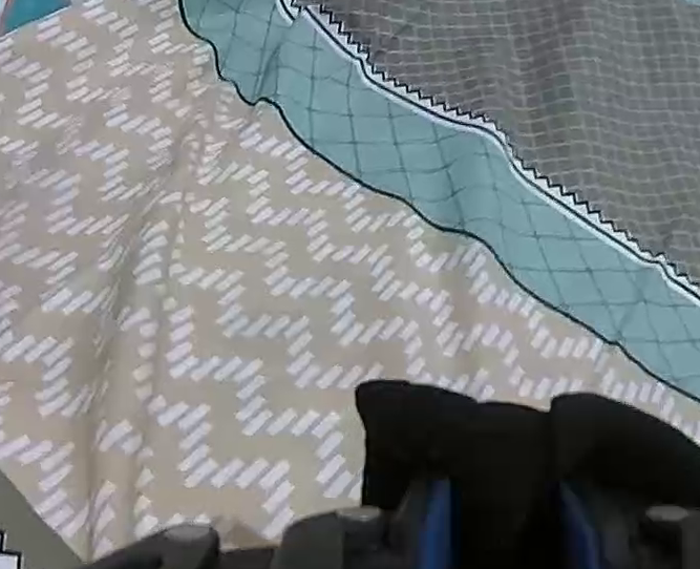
Tell me the distance from the viewpoint to the surface at column 527, row 175. Report lengths in centimetres. 46.1 cm
Distance of the surface at column 191, row 390 from the lens, in centimetres? 30.9 cm
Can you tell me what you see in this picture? I see patterned fabric with beige, teal and grey sections divided by dark and white lines, with part of my dark gripper at the bottom.
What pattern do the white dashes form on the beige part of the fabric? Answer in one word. Zigzag
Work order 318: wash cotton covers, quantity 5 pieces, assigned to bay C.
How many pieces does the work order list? 5 pieces
Which is nearer to us in this shot, the surface at column 327, row 499 or the point at column 200, row 245? The surface at column 327, row 499
